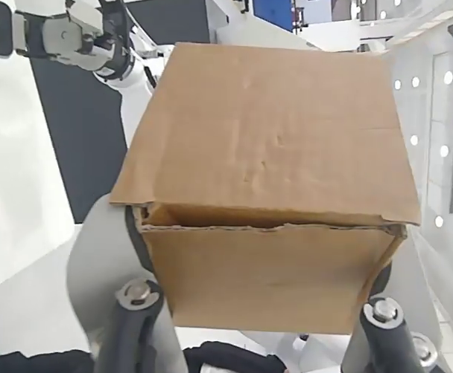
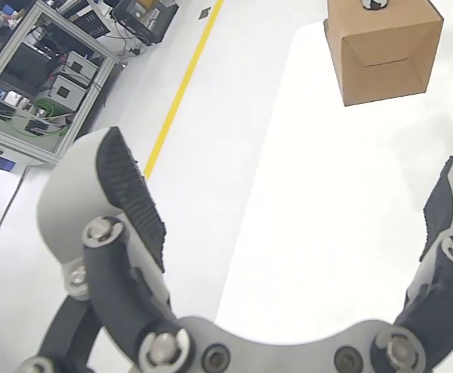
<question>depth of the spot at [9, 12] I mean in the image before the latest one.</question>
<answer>42 centimeters</answer>
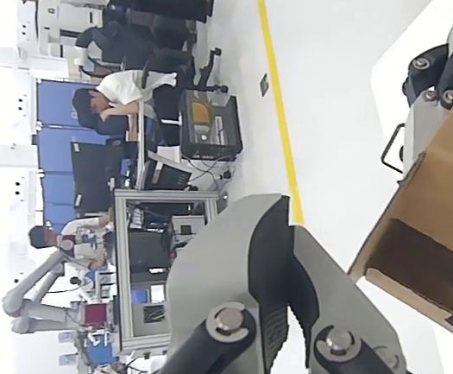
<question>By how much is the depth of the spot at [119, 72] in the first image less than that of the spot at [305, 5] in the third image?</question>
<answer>182 centimeters</answer>
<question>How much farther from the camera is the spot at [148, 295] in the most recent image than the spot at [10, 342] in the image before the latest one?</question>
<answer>97 centimeters</answer>
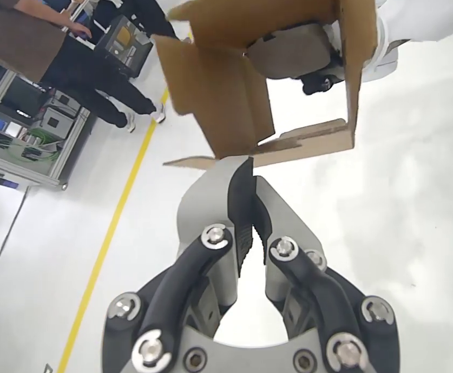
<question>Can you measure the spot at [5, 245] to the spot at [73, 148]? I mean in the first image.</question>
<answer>84 centimeters</answer>
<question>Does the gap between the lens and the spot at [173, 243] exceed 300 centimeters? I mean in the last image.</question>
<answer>no</answer>
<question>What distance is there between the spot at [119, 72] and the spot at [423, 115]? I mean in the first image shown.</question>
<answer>1110 centimeters</answer>
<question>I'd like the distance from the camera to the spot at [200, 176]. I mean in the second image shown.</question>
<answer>195 centimeters</answer>
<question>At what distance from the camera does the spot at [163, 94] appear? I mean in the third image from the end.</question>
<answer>259 centimeters</answer>
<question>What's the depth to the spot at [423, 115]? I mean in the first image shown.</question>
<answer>982 centimeters</answer>
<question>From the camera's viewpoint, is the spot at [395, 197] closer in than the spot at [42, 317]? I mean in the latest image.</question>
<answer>yes</answer>
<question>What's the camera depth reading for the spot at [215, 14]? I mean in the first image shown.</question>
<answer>130 centimeters</answer>
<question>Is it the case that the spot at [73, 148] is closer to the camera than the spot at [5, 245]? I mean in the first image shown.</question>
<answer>no</answer>
